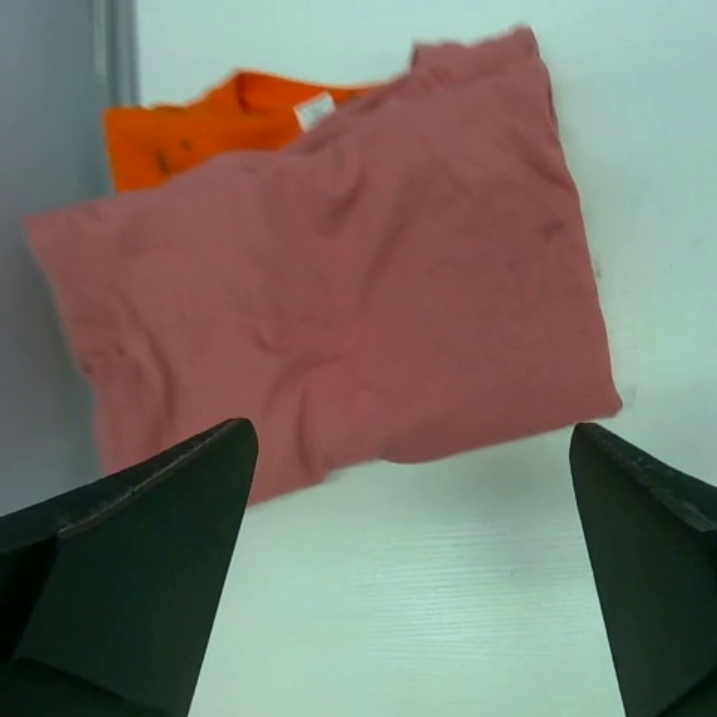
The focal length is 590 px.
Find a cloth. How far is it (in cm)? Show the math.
Position in the image: (371, 290)
Endpoints: (70, 341), (579, 215)
Size in the image = √((579 − 70)² + (341 − 215)²) = 524 px
True size ≈ 29.5 cm
Distance from the camera = focal length × true size / size in the image = 590 × 29.5 / 524 = 33.2 cm
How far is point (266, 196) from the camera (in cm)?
33.5
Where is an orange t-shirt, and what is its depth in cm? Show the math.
Position in the image: (257, 111)
Endpoints: (108, 153), (343, 87)
Size in the image = √((343 − 108)² + (153 − 87)²) = 244 px
True size ≈ 15.4 cm
Distance from the camera = focal length × true size / size in the image = 590 × 15.4 / 244 = 37.2 cm
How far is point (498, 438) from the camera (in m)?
0.329
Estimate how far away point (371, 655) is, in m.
0.358
